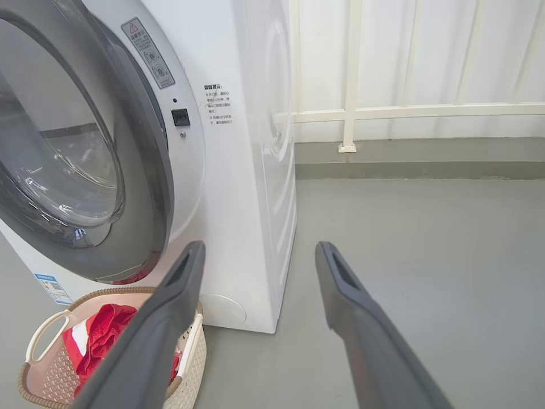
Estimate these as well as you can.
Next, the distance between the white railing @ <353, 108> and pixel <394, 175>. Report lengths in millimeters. 282 millimeters or so.
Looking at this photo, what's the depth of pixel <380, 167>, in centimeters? Its depth is about 102.4 centimeters.
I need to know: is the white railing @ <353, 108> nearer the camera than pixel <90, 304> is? no
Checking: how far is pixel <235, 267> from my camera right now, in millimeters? Looks like 452 millimeters.
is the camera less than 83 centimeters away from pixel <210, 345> yes
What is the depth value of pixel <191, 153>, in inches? About 14.6 inches from the camera.
